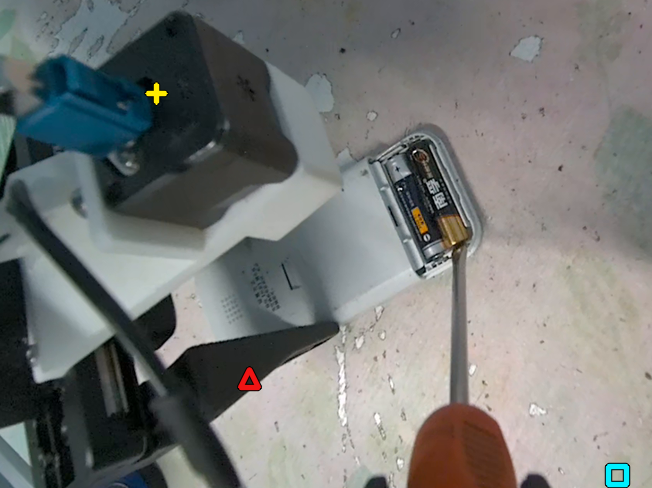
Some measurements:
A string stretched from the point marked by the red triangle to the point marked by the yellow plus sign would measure 3.9 inches.
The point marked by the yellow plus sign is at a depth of 4.5 inches.
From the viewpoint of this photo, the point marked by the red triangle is 7.3 inches away.
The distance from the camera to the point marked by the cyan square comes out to 7.3 inches.
